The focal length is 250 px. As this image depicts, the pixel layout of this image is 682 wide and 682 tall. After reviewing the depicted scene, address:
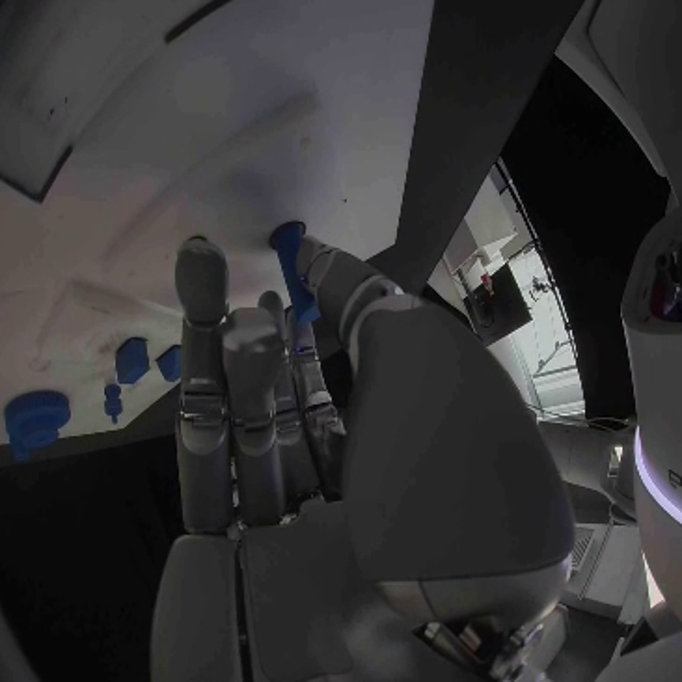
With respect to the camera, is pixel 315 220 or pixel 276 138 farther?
pixel 315 220

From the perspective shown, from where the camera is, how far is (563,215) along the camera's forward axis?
30.68 inches

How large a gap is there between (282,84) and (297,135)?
2.1 cm

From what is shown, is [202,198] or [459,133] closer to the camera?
[202,198]

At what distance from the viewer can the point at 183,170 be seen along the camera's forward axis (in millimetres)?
73

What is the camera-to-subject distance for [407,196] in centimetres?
17.6

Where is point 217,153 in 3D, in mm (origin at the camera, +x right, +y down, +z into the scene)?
(-45, -53, 76)

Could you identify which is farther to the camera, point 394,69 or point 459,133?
point 459,133

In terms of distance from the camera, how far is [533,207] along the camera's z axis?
94.1 centimetres

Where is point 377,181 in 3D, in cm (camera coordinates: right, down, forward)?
(2.1, -7.8, 14.2)

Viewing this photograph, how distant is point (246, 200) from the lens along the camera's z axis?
10.3cm

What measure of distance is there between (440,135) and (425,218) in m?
0.10

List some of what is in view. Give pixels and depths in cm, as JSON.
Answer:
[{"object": "board", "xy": [207, 110], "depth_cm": 6.1}]

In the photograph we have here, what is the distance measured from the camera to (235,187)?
93 millimetres

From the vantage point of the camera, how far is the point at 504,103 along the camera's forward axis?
4.54 inches

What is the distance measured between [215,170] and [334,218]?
0.278ft

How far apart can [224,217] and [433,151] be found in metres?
0.13

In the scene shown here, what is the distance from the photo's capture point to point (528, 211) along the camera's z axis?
3.235 ft
